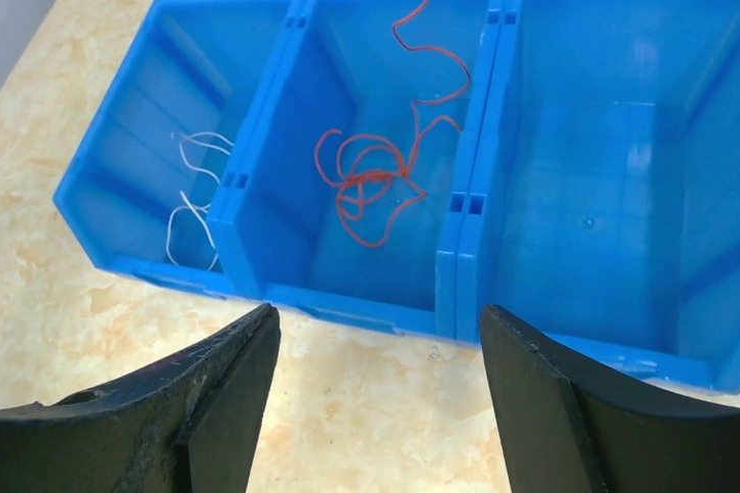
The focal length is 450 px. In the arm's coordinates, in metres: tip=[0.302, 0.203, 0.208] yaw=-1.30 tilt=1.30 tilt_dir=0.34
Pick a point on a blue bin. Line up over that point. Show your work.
Blue bin: pixel (627, 243)
Going straight down, the gripper lands at: (452, 385)
Gap right in the picture ≈ 0.134 m
Gap up in the picture ≈ 0.096 m
Picture right, in the arm's axes = (cos(yaw), sin(yaw)) = (cos(-1.30), sin(-1.30)) = (0.267, -0.964)
Picture up, in the arm's axes = (-sin(yaw), cos(yaw)) = (0.964, 0.267)
Move = gap right × picture right + gap up × picture up = 0.134 × (0.267, -0.964) + 0.096 × (0.964, 0.267) = (0.128, -0.104) m
Target = tip + move = (0.302, 0.203) + (0.128, -0.104) = (0.430, 0.099) m
Distance to move = √(0.128² + (-0.104)²) = 0.165 m
Lined up to begin with (within 0.02 m)? 0.165 ≥ 0.02, so no
